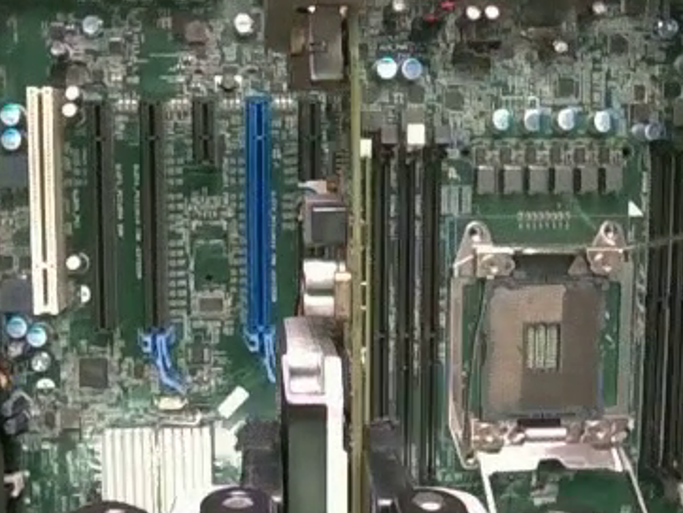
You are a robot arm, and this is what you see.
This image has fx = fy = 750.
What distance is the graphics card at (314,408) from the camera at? 13.8cm
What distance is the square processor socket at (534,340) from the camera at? 31.5cm
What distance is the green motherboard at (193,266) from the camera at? 29.3cm
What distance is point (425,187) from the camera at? 29.7cm
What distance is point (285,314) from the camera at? 29.8cm
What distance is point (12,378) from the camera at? 28.9cm
